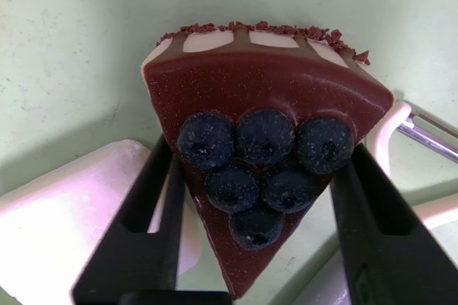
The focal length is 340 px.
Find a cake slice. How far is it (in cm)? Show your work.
Position in the image: (269, 98)
Edge pixels: (185, 173), (387, 89)
Size in the image = √((387 − 185)² + (173 − 89)²) = 219 px
Actual size ≈ 6.5 cm
Depth = focal length × actual size ÷ size in the image = 340 × 6.5 ÷ 219 = 10.1 cm
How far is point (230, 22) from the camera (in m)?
0.118
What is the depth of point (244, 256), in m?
0.125
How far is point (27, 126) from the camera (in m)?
0.142
